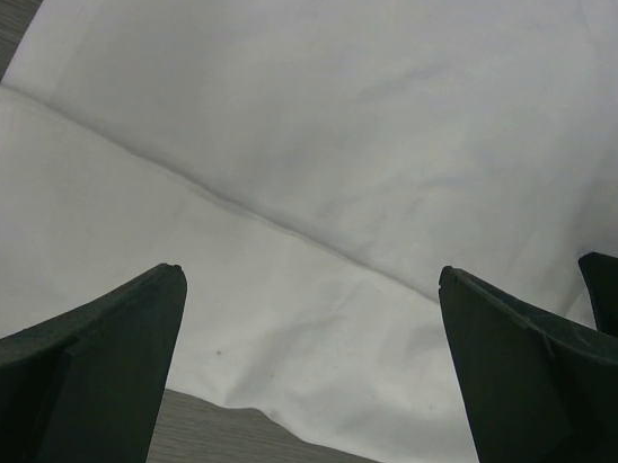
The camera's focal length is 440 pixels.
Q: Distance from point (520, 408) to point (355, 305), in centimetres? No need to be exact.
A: roughly 18 centimetres
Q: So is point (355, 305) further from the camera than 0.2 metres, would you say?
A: yes
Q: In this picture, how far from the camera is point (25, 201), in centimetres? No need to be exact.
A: roughly 22 centimetres
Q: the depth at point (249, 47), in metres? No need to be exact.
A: roughly 0.23 metres
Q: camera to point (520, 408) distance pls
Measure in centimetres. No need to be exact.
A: roughly 9 centimetres
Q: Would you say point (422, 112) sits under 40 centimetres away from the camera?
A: yes
